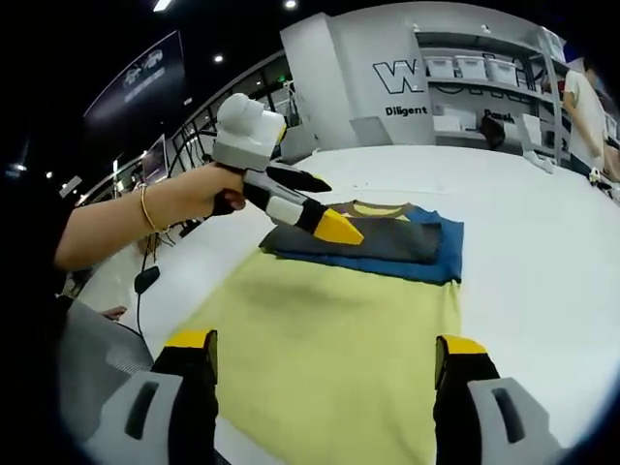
the folded garment located at x=373, y=242-the yellow template located at x=339, y=339 closer to camera = yellow template
the surface at x=325, y=176 depth (from camera) (millimeters) = 691
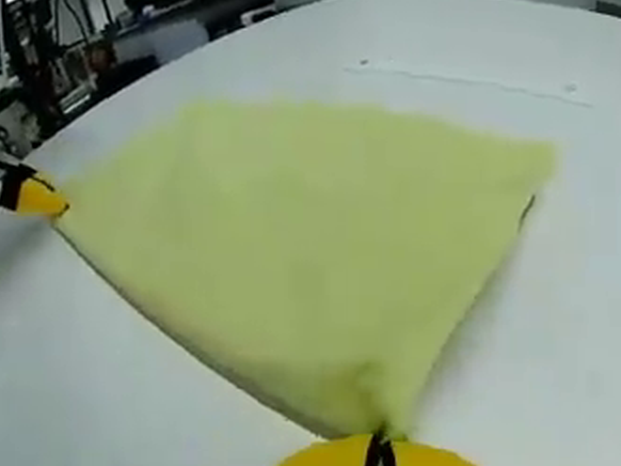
the surface at x=605, y=275-the surface at x=612, y=359 closer to camera = surface at x=612, y=359
the yellow garment located at x=302, y=247 depth (from camera) (millimeters) = 186
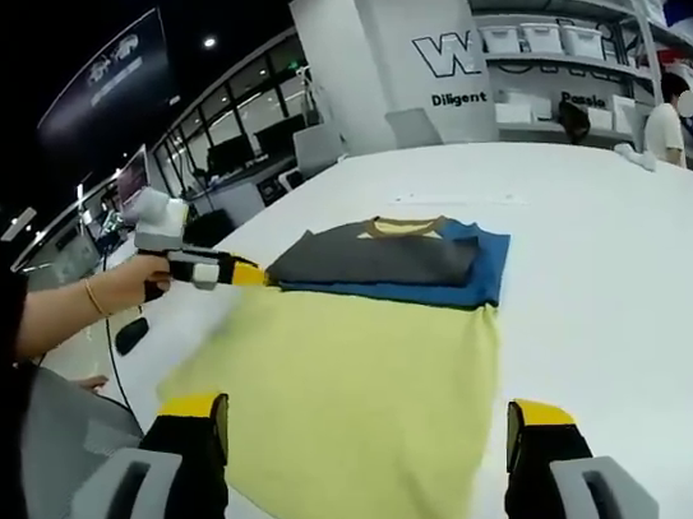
the surface at x=295, y=167-the yellow template located at x=359, y=399 closer to camera = yellow template located at x=359, y=399
the surface at x=144, y=361 depth (from camera) (millimeters) = 337
